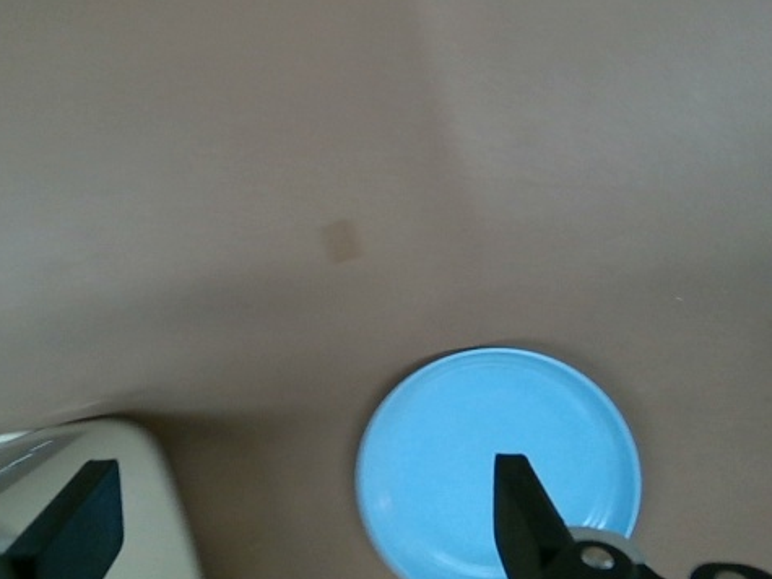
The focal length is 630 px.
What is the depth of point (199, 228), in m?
0.48
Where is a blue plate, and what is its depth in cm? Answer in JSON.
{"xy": [481, 404], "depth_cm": 46.2}
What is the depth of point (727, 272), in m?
0.45
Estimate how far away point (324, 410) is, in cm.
48.1
